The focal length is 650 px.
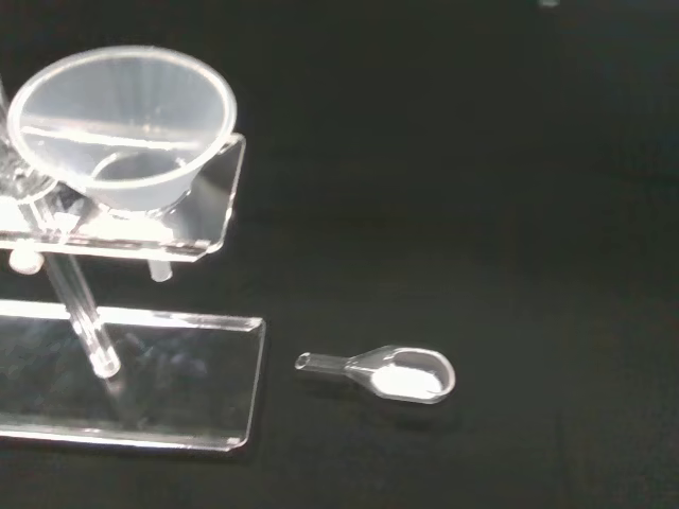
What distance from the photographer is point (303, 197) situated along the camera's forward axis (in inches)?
21.69

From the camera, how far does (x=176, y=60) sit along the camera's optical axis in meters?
0.288

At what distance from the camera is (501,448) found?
1.371 feet

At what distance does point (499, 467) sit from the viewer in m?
0.410

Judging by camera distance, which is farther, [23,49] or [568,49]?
[568,49]

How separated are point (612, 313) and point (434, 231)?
148 mm

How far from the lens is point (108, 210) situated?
0.285 metres

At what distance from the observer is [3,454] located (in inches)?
15.59

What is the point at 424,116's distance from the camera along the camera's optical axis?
0.630m

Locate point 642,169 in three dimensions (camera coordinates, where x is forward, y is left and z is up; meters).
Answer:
(0.599, -0.274, 0.079)

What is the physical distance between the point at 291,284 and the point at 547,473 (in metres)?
0.219

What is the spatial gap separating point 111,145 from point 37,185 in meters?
0.037

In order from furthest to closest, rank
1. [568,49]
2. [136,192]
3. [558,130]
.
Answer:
1. [568,49]
2. [558,130]
3. [136,192]

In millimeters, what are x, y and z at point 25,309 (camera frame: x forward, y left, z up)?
(461, 223, -38)

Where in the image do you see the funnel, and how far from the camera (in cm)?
[122,121], 30.2 cm

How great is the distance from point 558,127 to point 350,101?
203 millimetres

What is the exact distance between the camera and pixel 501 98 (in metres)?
0.655

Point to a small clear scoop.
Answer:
(387, 371)

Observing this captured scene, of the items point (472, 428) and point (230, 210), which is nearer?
point (230, 210)
